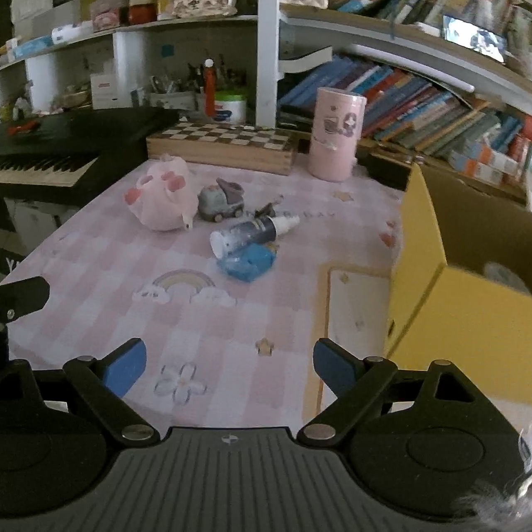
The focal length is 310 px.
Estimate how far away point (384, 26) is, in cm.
41.4
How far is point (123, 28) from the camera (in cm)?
58.8
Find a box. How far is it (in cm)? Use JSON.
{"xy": [484, 231], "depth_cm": 29.9}
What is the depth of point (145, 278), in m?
0.324
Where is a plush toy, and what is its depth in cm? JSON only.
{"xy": [161, 199], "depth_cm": 34.8}
